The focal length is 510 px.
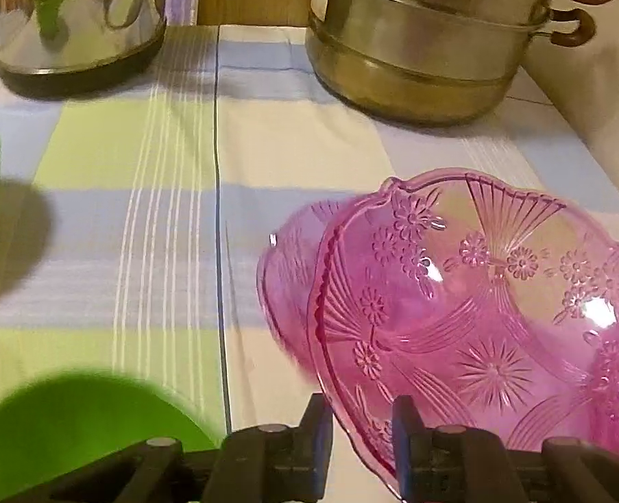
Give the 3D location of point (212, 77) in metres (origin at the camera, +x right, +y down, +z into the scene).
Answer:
(-0.116, -0.204, 0.572)

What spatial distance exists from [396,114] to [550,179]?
0.619 feet

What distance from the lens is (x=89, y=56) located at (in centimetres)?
48.8

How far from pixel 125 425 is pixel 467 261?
0.19 m

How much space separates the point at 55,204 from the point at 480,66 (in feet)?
1.42

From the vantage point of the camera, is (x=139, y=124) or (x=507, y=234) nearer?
(x=507, y=234)

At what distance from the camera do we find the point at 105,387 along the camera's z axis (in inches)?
9.30

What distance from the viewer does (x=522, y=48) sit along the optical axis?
0.50 meters

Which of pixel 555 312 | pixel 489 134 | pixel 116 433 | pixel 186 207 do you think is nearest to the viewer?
pixel 555 312

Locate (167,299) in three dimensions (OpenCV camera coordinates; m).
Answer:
(-0.103, 0.034, 0.361)

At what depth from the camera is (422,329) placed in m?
0.21

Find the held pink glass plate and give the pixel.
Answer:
(489,327)

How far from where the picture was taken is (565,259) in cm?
22.9

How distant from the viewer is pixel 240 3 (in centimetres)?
65.5

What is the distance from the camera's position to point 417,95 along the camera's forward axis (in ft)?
1.67

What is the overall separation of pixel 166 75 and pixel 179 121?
0.336ft

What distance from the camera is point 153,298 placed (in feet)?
1.18

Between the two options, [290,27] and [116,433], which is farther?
[290,27]
